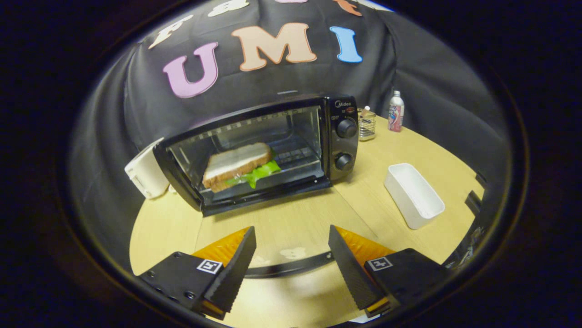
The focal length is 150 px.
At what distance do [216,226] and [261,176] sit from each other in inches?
6.11

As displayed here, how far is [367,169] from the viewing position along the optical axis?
331mm

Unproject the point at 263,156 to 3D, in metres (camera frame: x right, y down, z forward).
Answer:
(-0.048, -0.023, 0.224)

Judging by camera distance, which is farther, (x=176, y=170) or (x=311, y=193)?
(x=311, y=193)

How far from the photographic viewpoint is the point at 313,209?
10.18 inches

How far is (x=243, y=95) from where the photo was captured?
0.56 meters

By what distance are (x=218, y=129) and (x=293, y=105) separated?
11.0 centimetres

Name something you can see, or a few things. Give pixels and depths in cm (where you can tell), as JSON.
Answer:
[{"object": "glass jar", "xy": [366, 124]}, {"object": "black toaster oven", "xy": [336, 136], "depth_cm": 23.1}, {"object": "bottle", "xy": [396, 111], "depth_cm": 45.0}, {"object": "dark curved door handle", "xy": [291, 268], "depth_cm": 17.0}, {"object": "wooden table", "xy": [391, 150], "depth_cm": 38.7}, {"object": "white appliance", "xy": [146, 169]}]

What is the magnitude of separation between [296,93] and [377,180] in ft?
1.85

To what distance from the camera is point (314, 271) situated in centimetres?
16.5

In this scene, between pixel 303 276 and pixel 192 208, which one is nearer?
pixel 303 276

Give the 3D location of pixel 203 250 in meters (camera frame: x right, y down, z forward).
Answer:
(-0.068, 0.069, 0.080)

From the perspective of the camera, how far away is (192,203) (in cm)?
22.8

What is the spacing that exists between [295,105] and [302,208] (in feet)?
0.65

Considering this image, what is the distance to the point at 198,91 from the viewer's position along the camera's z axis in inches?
18.74

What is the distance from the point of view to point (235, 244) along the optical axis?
9.9 cm

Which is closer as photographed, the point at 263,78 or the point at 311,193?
the point at 311,193

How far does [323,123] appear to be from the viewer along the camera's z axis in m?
0.21
